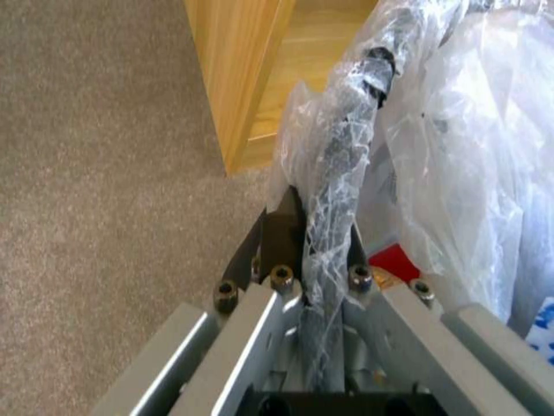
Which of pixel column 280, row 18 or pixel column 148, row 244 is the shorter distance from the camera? Pixel column 280, row 18
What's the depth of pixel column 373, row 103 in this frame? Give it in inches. Approximately 4.1 in
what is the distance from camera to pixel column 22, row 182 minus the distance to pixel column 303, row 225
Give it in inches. Approximately 9.9 in
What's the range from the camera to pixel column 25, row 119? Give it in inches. Approximately 15.3 in
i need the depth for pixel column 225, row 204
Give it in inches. Approximately 17.8 in
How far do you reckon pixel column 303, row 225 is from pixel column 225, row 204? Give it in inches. Approximately 13.7 in
